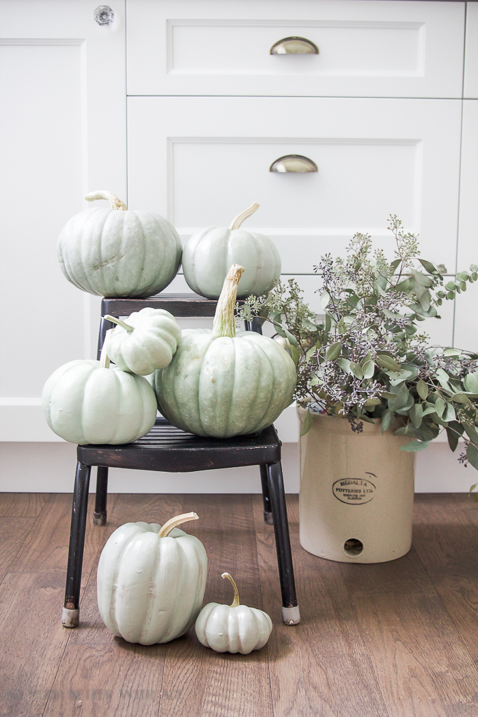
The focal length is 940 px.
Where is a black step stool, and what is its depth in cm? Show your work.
Position in the image: (176, 460)
Opposite edges: (147, 300), (288, 624)
Apparent span = sqrt((288 - 147)^2 + (624 - 300)^2) = 353 px
True span ≈ 56.7 cm
Depth = focal length * true span / apparent span = 940 * 56.7 / 353 = 151.0 cm
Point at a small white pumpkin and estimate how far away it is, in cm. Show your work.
Position in the image: (152, 580)
Opposite edges: (133, 642), (172, 518)
Apparent span = sqrt((172 - 133)^2 + (642 - 518)^2) = 130 px
True span ≈ 19.8 cm
Depth = focal length * true span / apparent span = 940 * 19.8 / 130 = 143.2 cm
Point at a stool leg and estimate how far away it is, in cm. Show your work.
Position in the image: (76, 547)
Opposite edges: (69, 626), (83, 464)
Apparent span = sqrt((83 - 69)^2 + (626 - 464)^2) = 163 px
True span ≈ 26.0 cm
Depth = focal length * true span / apparent span = 940 * 26.0 / 163 = 149.9 cm
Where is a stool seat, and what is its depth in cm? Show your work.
Position in the image: (184, 451)
Opposite edges: (76, 454), (278, 448)
Apparent span = sqrt((278 - 76)^2 + (454 - 448)^2) = 202 px
True span ≈ 32.0 cm
Depth = focal length * true span / apparent span = 940 * 32.0 / 202 = 148.9 cm
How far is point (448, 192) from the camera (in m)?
1.980
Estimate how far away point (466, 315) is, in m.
2.018
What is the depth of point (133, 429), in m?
1.485
